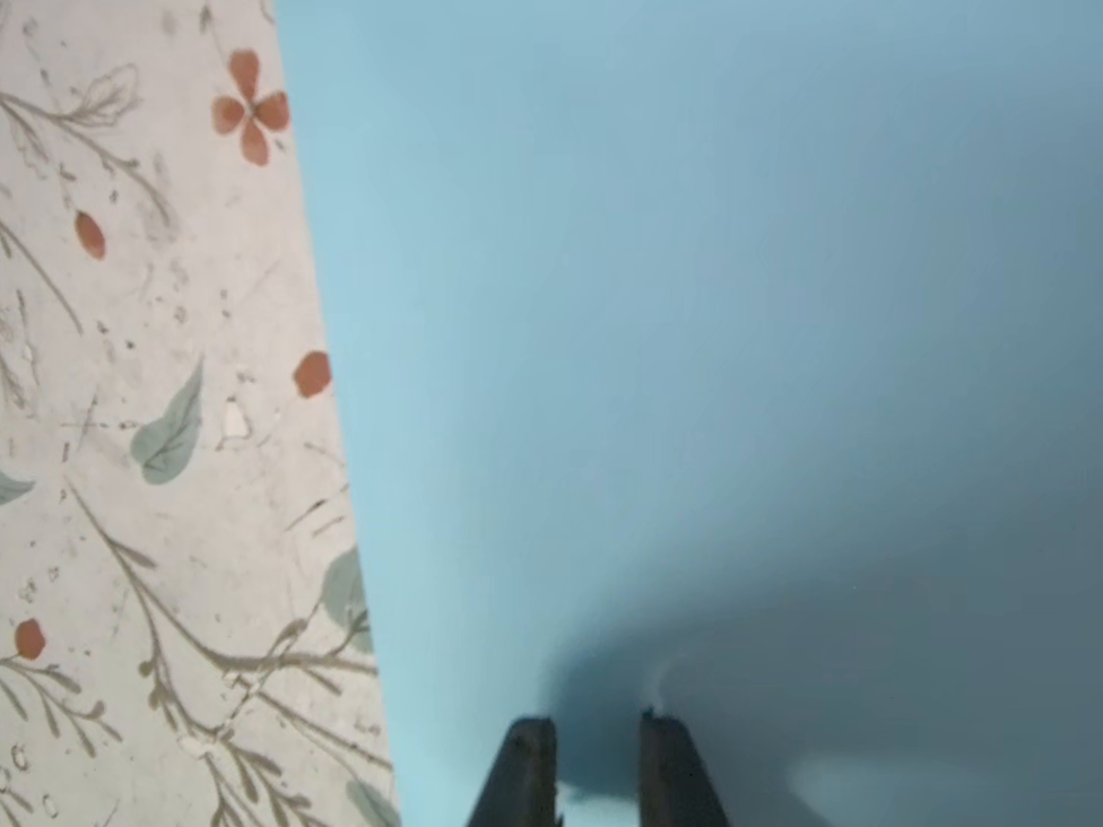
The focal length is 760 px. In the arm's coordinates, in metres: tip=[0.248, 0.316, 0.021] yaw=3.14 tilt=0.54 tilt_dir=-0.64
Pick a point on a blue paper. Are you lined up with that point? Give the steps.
Blue paper: at (737, 32)
Going straight down, the gripper lands at: (612, 736)
Gap right in the image ≈ 0.015 m
Gap up in the image ≈ 0.081 m
Image right, in the arm's axes = (cos(yaw), sin(yaw)) = (cos(3.14), sin(3.14)) = (-1.000, 0.002)
Image up, in the arm's axes = (-sin(yaw), cos(yaw)) = (-0.002, -1.000)
Move = gap right × image right + gap up × image up = 0.015 × (-1.000, 0.002) + 0.081 × (-0.002, -1.000) = (-0.015, -0.081) m
New position = tip + move = (0.248, 0.316) + (-0.015, -0.081) = (0.233, 0.235) m
Distance to move = √((-0.015)² + (-0.081)²) = 0.082 m
Lined up (within 0.02 m)? 0.082 ≥ 0.02, so no
